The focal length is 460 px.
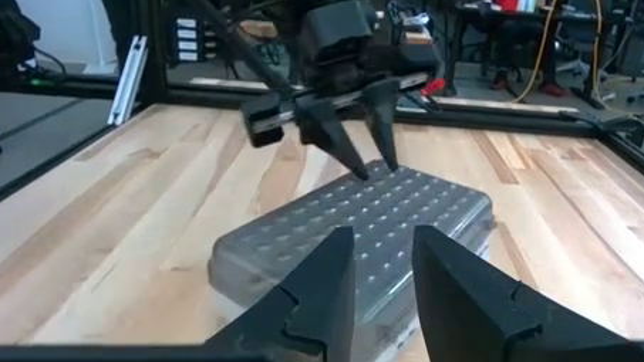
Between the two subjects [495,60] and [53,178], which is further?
[495,60]

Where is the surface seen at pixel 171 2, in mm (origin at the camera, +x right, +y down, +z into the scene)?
(-234, -280, 732)

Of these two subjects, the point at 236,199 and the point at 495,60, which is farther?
the point at 495,60

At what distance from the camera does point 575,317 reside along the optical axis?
0.209ft

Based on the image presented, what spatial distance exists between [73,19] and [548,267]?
370.1 centimetres

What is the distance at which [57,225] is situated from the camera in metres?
0.441

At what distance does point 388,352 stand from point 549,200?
32.2cm

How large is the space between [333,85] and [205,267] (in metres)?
0.188

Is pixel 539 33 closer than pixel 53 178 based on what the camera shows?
No

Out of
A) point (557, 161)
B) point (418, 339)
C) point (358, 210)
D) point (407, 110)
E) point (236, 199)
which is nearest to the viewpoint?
point (418, 339)

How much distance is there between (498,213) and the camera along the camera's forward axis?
0.483m

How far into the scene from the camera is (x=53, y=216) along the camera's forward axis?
0.454 metres

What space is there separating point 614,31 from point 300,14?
11.925ft

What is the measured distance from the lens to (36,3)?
10.749 ft

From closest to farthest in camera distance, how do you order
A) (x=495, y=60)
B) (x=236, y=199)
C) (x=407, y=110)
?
(x=236, y=199) → (x=407, y=110) → (x=495, y=60)

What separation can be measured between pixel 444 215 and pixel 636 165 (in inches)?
16.63

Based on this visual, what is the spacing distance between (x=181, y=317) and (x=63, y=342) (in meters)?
0.073

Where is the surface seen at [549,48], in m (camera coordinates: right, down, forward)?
(1.683, -0.978, 3.282)

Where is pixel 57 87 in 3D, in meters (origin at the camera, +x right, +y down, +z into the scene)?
(-0.457, -0.163, 0.826)

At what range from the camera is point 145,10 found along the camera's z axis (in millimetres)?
716

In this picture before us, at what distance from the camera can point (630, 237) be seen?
1.455 feet

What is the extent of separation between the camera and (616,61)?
323.7 centimetres

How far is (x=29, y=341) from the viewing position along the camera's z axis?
0.310 metres
